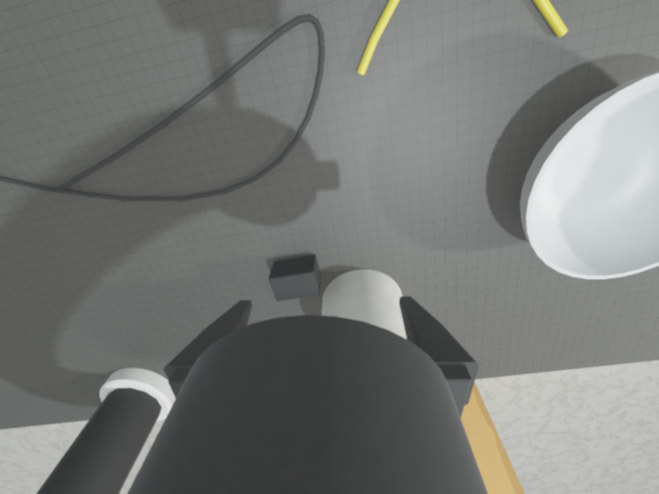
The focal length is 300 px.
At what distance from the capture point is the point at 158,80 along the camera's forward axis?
221 millimetres

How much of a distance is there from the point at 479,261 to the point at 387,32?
0.21 m

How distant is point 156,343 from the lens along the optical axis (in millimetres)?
359

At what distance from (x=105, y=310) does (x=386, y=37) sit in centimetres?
38.2

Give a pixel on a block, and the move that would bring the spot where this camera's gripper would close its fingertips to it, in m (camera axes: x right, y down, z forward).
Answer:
(296, 278), offset (-0.028, 0.002, 0.123)

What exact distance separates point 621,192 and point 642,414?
103.98 inches

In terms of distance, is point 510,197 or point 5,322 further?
point 5,322

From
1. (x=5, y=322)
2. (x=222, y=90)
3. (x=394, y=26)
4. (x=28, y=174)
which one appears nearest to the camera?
(x=394, y=26)

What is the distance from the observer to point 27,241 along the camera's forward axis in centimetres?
29.2

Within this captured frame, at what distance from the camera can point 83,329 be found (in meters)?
0.35

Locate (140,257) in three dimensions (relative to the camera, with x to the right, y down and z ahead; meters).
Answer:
(-0.188, 0.010, 0.299)

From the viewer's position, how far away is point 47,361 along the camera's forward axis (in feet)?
1.25

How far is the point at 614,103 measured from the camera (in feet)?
0.69

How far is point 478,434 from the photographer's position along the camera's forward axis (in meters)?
1.13

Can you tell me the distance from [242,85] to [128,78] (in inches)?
3.29

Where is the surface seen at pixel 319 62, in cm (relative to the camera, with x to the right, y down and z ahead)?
(-0.7, -12.9, 21.0)

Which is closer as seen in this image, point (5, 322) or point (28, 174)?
point (28, 174)

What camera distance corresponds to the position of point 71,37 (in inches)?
8.23

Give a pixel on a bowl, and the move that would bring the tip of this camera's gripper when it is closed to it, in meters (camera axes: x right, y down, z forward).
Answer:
[599, 187], offset (0.226, -0.076, 0.103)
